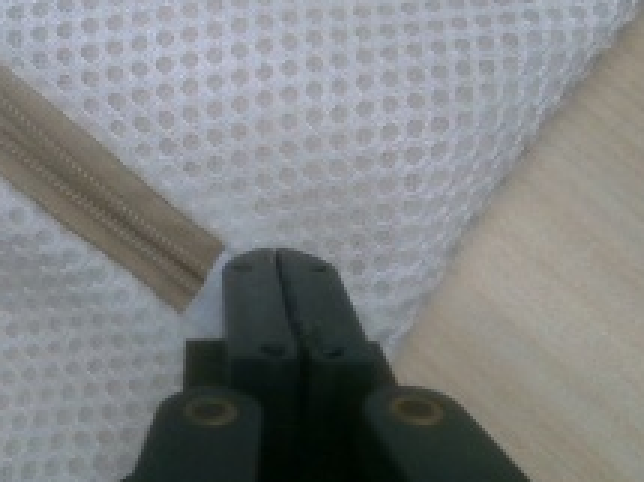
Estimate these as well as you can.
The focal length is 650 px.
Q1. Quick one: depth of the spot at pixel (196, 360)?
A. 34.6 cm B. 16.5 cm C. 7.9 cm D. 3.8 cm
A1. C. 7.9 cm

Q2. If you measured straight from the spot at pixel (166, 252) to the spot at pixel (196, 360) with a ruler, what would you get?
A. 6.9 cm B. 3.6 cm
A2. B. 3.6 cm

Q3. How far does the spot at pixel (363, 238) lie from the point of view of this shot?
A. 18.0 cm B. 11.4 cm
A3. B. 11.4 cm

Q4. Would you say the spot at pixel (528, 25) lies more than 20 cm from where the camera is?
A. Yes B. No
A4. B. No

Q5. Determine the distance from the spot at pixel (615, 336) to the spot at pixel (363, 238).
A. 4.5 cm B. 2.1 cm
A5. A. 4.5 cm

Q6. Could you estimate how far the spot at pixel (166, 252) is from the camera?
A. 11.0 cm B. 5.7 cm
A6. A. 11.0 cm

